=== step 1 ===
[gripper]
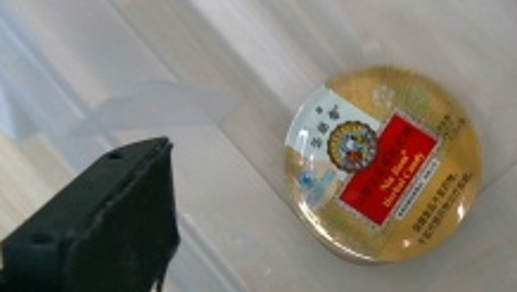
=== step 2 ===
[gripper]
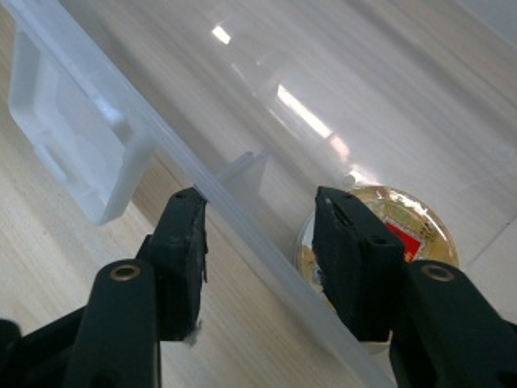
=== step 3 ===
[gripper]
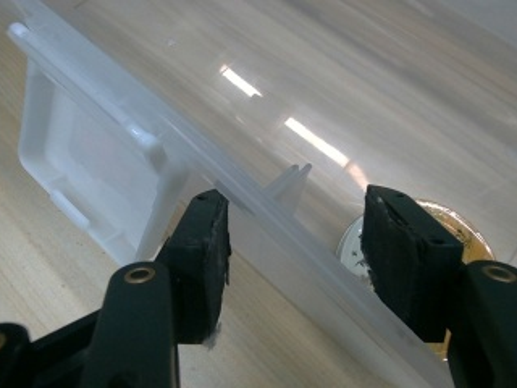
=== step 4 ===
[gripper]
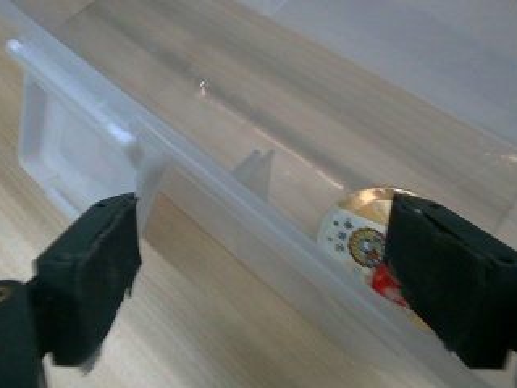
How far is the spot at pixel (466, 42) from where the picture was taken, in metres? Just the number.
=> 0.247
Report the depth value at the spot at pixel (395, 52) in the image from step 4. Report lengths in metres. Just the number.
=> 0.242
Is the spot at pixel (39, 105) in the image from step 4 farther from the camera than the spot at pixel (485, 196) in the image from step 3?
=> Nope
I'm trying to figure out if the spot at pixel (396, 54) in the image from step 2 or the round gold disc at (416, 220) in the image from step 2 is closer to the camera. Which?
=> round gold disc at (416, 220) in the image from step 2
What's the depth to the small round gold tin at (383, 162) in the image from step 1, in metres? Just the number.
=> 0.175
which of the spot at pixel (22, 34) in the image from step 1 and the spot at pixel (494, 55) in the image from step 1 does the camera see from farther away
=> spot at pixel (22, 34) in the image from step 1
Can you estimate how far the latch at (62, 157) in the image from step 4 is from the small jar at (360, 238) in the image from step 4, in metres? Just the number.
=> 0.129
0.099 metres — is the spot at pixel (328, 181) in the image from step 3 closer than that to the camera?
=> Nope
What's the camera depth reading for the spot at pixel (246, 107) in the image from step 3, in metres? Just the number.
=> 0.211
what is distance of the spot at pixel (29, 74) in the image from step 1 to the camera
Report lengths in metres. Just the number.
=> 0.231
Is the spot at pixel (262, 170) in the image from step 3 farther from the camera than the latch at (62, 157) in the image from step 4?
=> Yep
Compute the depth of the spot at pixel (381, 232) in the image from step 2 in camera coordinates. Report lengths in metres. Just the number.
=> 0.081
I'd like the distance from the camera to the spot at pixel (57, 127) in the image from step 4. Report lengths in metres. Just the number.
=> 0.125
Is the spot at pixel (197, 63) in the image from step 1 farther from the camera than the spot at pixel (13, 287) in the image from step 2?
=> Yep
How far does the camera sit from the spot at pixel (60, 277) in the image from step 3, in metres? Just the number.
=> 0.174
